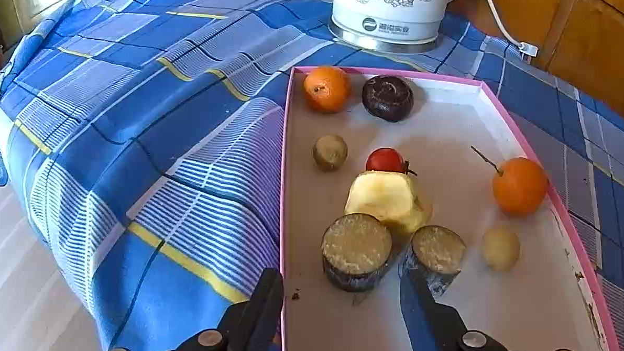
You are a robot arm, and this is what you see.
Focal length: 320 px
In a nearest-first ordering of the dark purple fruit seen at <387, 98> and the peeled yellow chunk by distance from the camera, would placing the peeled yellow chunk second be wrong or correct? wrong
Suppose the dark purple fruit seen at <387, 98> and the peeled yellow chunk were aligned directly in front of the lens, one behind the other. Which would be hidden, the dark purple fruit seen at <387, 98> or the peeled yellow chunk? the dark purple fruit
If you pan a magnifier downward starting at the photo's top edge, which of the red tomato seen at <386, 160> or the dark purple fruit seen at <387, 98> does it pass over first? the dark purple fruit
